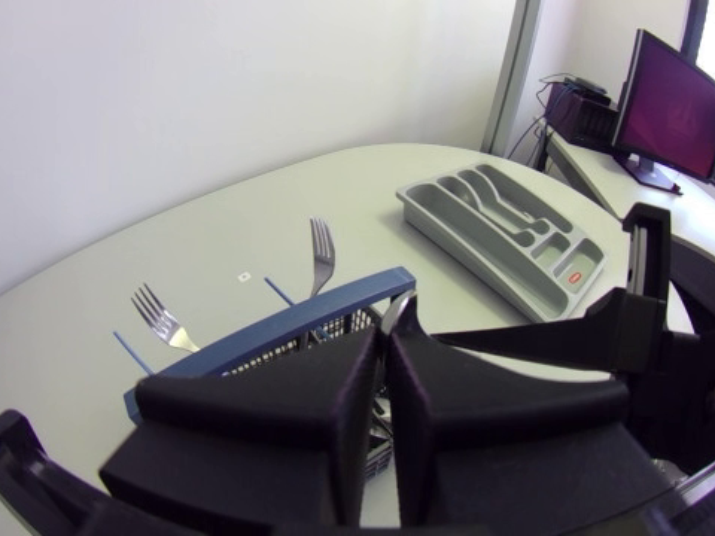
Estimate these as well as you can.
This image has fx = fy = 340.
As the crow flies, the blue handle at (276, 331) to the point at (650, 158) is 135.9cm.
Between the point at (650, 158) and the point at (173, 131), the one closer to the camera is the point at (173, 131).
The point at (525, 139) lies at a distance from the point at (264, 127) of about 120.5cm.
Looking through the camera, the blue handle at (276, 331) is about 18.3cm away.
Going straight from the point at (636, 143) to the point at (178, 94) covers 135.1cm.
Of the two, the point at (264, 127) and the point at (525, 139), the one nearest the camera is the point at (264, 127).
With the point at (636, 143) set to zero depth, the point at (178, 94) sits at -32.8cm.
